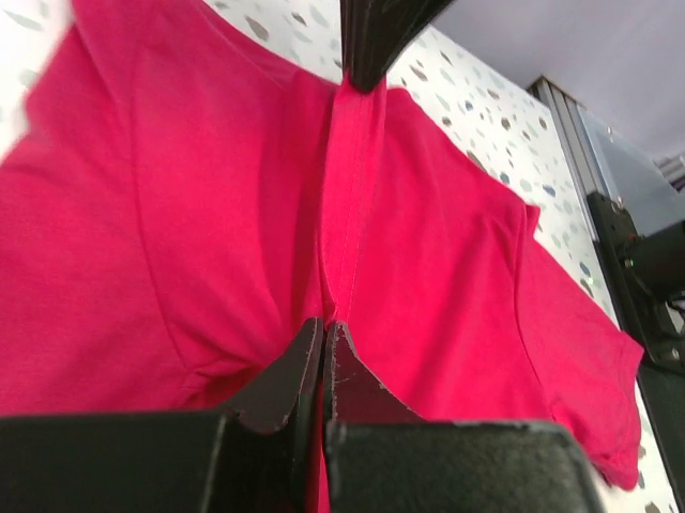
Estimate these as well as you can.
Measured from the camera, the farther of the point at (477,344) and the point at (46,218) is the point at (477,344).
The range from the camera to the point at (225,263) is 7.3 inches.
From where the picture was taken, the point at (615,395) is about 11.9 inches away.
The difference in camera distance, the point at (650,445) minus the point at (182,148), is 4.7 inches.
Along the camera's viewing axis, the point at (398,341) is 9.0 inches out.
